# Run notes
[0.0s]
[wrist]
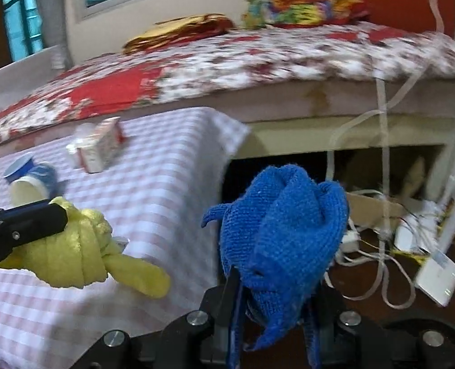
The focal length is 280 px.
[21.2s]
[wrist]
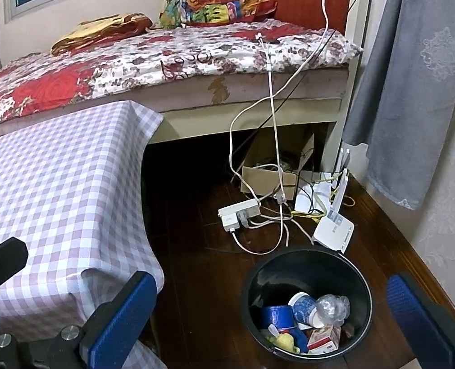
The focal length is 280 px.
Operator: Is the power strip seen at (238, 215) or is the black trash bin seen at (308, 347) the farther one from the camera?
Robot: The power strip.
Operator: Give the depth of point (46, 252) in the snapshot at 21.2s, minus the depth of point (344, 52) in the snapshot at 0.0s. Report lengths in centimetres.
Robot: -23.8 cm.
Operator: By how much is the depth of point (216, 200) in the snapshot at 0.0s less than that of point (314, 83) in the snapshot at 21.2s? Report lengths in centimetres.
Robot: 32.3 cm.
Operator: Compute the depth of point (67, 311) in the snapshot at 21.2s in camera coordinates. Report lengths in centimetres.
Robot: 27.1 cm.
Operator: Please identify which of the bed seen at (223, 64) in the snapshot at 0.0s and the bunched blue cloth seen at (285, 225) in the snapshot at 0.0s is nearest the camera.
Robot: The bunched blue cloth.
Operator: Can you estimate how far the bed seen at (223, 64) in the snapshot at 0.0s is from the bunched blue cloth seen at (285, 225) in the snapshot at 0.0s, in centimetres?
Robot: 56.0 cm.
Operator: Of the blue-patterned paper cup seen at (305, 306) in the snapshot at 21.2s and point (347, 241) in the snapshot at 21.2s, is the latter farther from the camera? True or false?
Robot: True.
